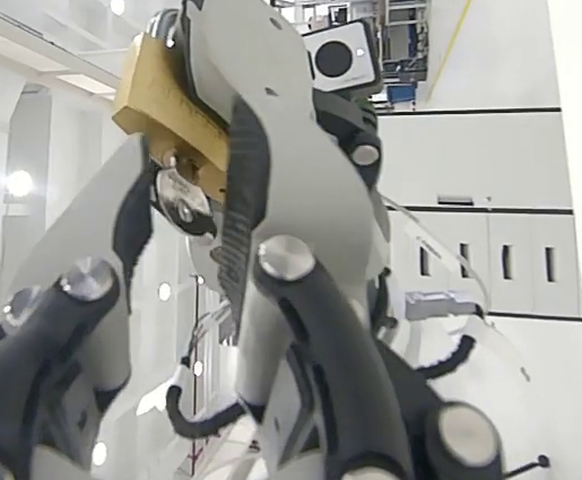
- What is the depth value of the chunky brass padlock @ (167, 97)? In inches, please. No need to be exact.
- 5in
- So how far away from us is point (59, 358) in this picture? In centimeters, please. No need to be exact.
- 8cm
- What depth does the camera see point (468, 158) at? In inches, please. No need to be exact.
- 86in
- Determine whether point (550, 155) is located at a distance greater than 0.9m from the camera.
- yep
